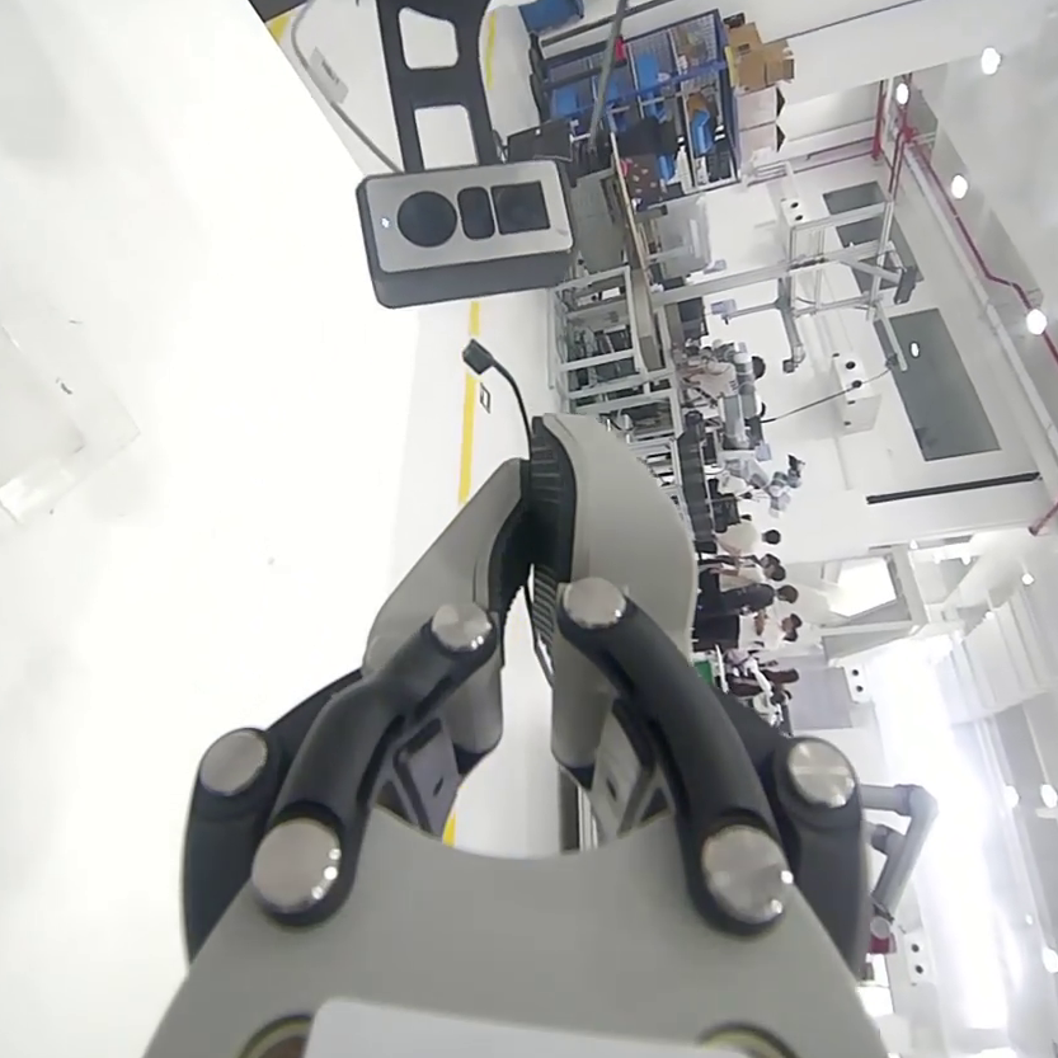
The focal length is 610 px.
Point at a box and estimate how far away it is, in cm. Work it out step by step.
Position in the image: (756, 62)
Edge pixels: (728, 59), (791, 53)
Apparent size = sqrt((791 - 728)^2 + (59 - 53)^2) = 63 px
Actual size: about 48.2 cm
Distance from the camera = focal length * actual size / apparent size = 610 * 48.2 / 63 = 466.7 cm
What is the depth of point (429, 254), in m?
0.18
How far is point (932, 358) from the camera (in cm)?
612.8
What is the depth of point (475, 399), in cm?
310.3
